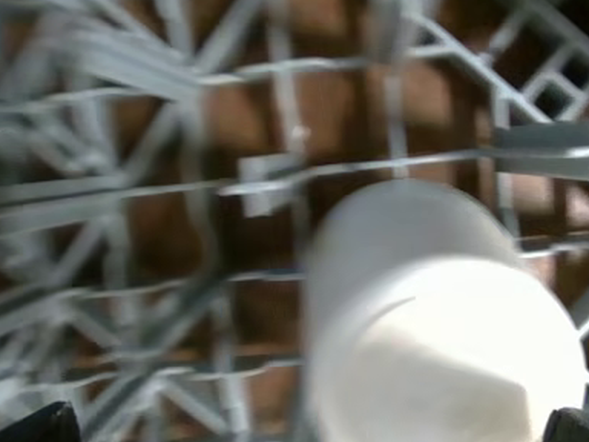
* **the white cup seen at x=442, y=356 distance from lens:** 11 cm
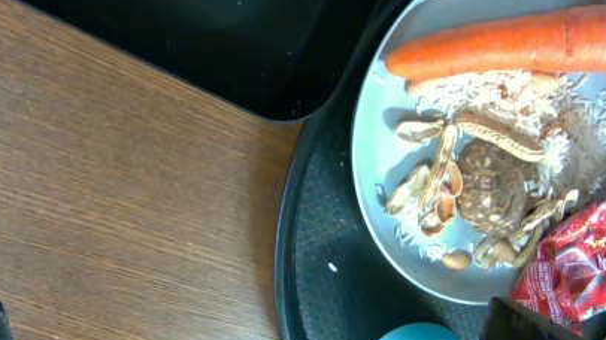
* **the red wrapper seen at x=591, y=251 distance from lens:** 25 cm
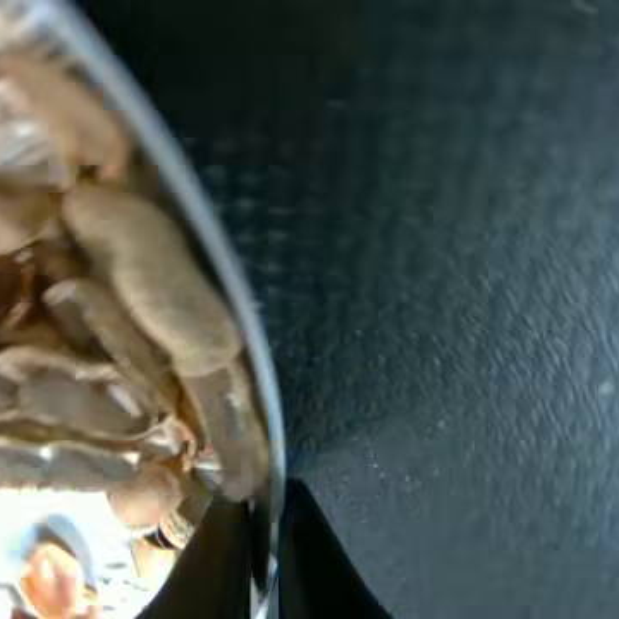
* **the food scraps seen at x=133, y=277 distance from lens:** 8 cm
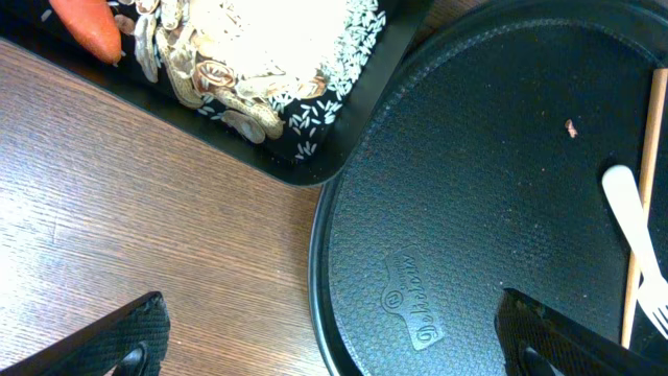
* **the shallow black tray seen at x=312, y=166 distance from lens:** 20 cm
